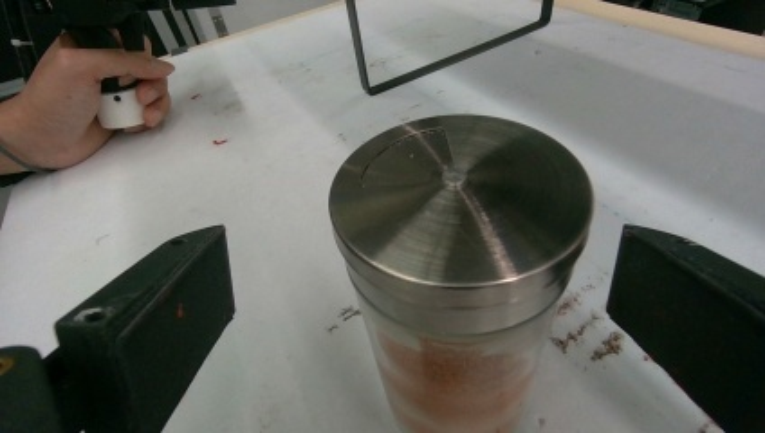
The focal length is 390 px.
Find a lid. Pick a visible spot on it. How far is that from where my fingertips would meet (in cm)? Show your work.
Where the fingertips would meet: at (413, 238), depth ≈ 11.2 cm
Lid: at (460, 193), depth ≈ 7.2 cm
Ahead = object depth − fingertip depth = 7.2 − 11.2 = -4.0 cm
Right of the fingertips ≈ 0.6 cm
Down from the fingertips ≈ -1.1 cm
Total distance = √(ahead² + right² + down²) = √((-4.0)² + 0.6² + (-1.1)²) = 4.2 cm
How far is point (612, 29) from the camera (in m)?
0.344
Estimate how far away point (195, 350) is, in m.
0.078
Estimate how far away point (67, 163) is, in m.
0.294
